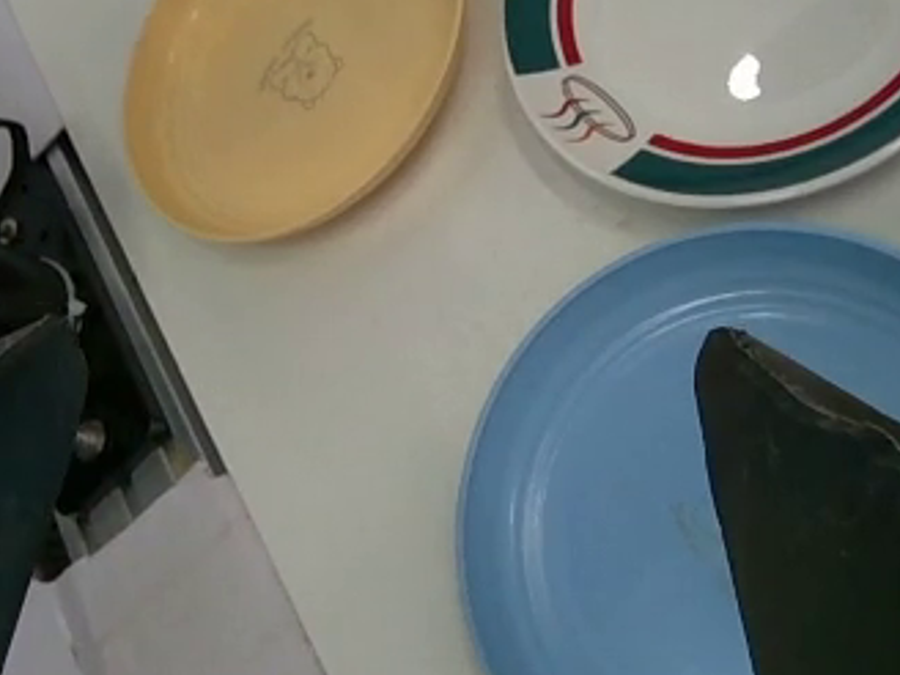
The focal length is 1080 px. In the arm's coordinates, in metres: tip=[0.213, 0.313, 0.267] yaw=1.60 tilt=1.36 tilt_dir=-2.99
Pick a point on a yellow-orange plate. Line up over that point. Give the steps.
Yellow-orange plate: at (294, 58)
Going straight down, the gripper lands at: (793, 567)
Offset right in the picture ≈ -0.205 m
Offset up in the picture ≈ 0.254 m
Picture right, in the arm's axes = (cos(yaw), sin(yaw)) = (cos(1.60), sin(1.60)) = (-0.029, 1.000)
Picture up, in the arm's axes = (-sin(yaw), cos(yaw)) = (-1.000, -0.029)
Move = offset right × picture right + offset up × picture up = -0.205 × (-0.029, 1.000) + 0.254 × (-1.000, -0.029) = (-0.248, -0.212) m
Goal = tip + move = (0.213, 0.313) + (-0.248, -0.212) = (-0.035, 0.101) m
Length of the move = √((-0.248)² + (-0.212)²) = 0.326 m
Already lined up (within 0.02 m)? 0.326 ≥ 0.02, so no
